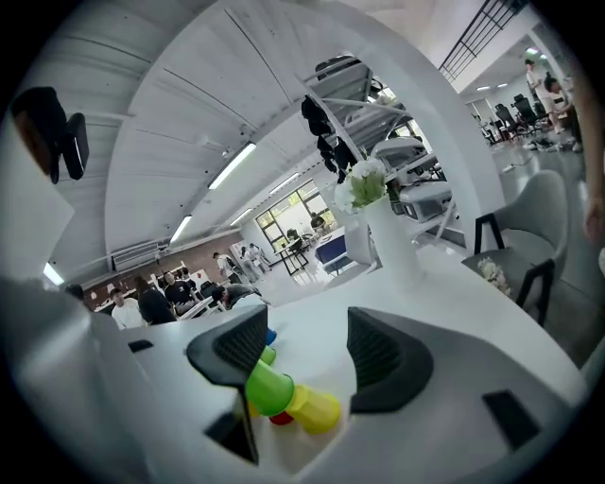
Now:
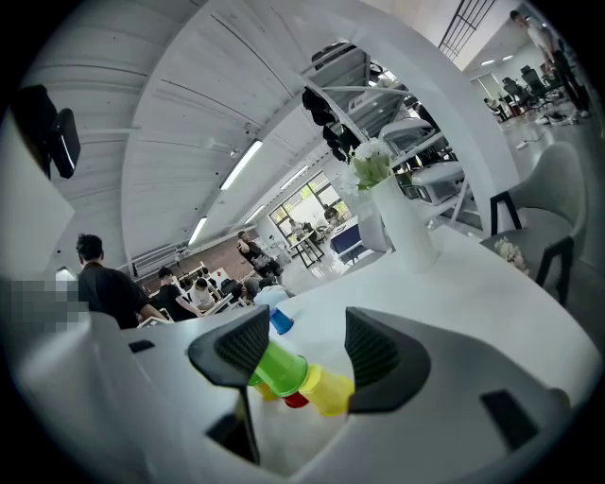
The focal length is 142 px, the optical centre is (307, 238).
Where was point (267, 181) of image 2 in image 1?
[257, 185]
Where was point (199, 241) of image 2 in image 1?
[182, 240]
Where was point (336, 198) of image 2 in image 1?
[323, 207]
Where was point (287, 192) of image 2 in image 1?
[276, 197]
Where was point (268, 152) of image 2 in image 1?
[261, 156]
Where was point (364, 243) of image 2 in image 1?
[349, 255]
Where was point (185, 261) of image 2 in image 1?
[165, 259]
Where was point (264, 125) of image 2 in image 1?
[259, 128]
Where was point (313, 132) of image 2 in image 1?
[307, 141]
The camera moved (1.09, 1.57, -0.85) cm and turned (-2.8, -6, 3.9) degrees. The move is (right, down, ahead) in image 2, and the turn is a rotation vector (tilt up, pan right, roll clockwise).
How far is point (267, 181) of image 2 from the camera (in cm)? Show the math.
Same point in image 1: (257, 185)
Lens distortion: small
With the camera's turn undone = (257, 185) rotated by (2.8, 6, -3.9) degrees = (269, 182)
Parallax in x = 269 - 267 = 2 px, too small to triangulate
Depth: about 430.6 cm
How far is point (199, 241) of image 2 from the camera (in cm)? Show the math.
Same point in image 1: (182, 240)
Lens distortion: too large to triangulate
Depth: about 405.4 cm
